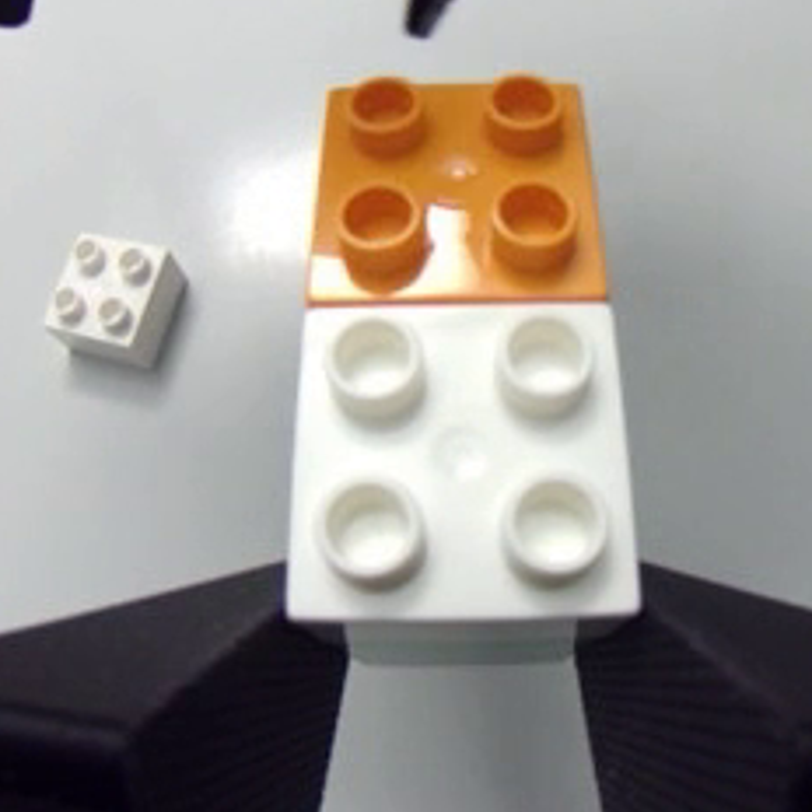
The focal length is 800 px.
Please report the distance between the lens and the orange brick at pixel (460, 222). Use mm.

About 85 millimeters

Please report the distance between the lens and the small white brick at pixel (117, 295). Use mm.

About 209 millimeters

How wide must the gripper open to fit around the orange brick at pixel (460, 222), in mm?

About 30 millimeters

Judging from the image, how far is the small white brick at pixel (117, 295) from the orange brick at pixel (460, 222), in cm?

About 15.6 centimeters

